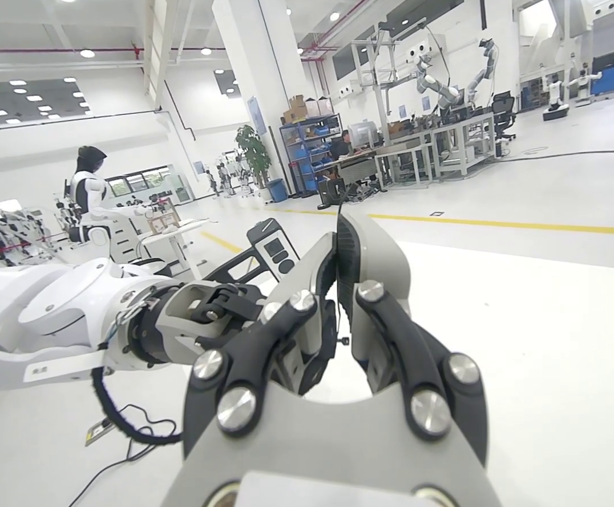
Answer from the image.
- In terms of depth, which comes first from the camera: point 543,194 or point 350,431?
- point 350,431
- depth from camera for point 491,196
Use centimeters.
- 251 cm
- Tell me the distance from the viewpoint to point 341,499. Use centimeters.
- 5 cm
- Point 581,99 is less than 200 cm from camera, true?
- no
